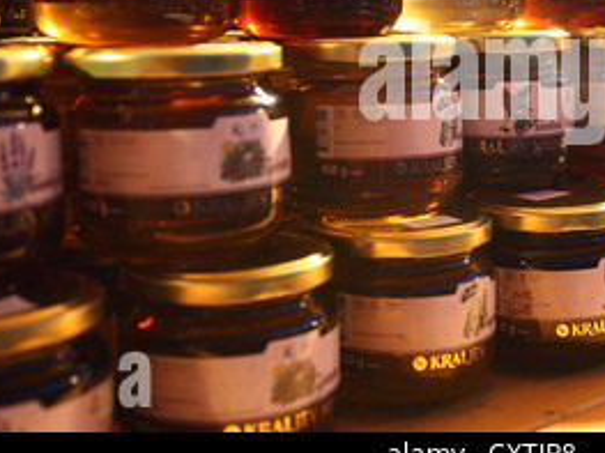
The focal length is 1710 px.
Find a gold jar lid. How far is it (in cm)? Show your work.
Pixel: (240, 274)
Opposite edges: (127, 290), (332, 260)
Apparent size = sqrt((332 - 127)^2 + (290 - 260)^2) = 207 px
Actual size ≈ 8.3 cm
Distance from the camera = focal length * actual size / apparent size = 1710 * 8.3 / 207 = 68.6 cm
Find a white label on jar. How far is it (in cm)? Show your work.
Pixel: (187, 159)
Opposite edges: (79, 166), (288, 150)
Apparent size = sqrt((288 - 79)^2 + (166 - 150)^2) = 210 px
Actual size ≈ 8.4 cm
Distance from the camera = focal length * actual size / apparent size = 1710 * 8.4 / 210 = 68.4 cm
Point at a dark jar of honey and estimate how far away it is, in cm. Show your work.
Pixel: (235, 341)
Opposite edges: (125, 352), (337, 318)
Apparent size = sqrt((337 - 125)^2 + (352 - 318)^2) = 215 px
Actual size ≈ 8.6 cm
Distance from the camera = focal length * actual size / apparent size = 1710 * 8.6 / 215 = 68.4 cm
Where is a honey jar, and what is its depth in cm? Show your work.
Pixel: (178, 150)
Opposite edges: (77, 226), (279, 65)
Apparent size = sqrt((279 - 77)^2 + (226 - 65)^2) = 258 px
Actual size ≈ 10.4 cm
Distance from the camera = focal length * actual size / apparent size = 1710 * 10.4 / 258 = 68.9 cm
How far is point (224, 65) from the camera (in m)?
0.688
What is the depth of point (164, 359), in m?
0.676
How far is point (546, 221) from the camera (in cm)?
79.5
